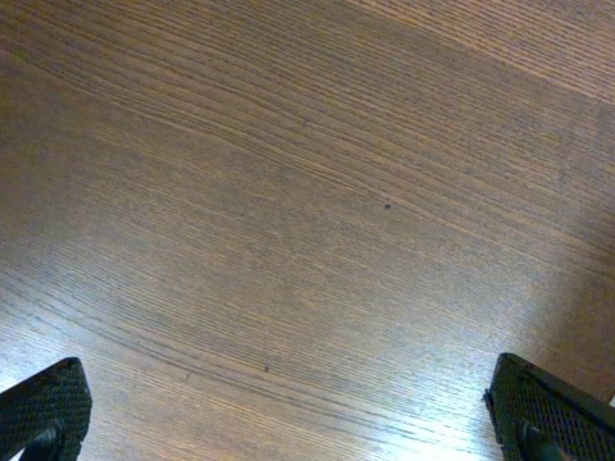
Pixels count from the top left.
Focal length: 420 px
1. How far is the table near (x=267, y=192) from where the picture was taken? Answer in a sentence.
Measured from the camera, the table near (x=267, y=192) is 27.1 centimeters away.
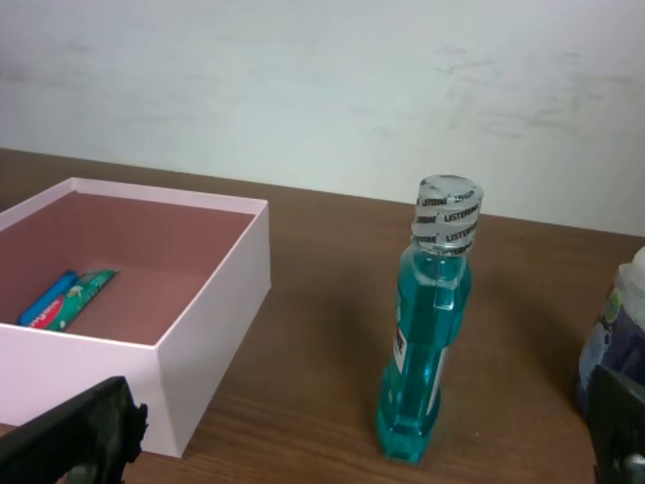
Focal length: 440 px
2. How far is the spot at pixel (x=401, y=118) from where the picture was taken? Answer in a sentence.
Measured from the camera, the spot at pixel (x=401, y=118) is 57.3 centimeters away.
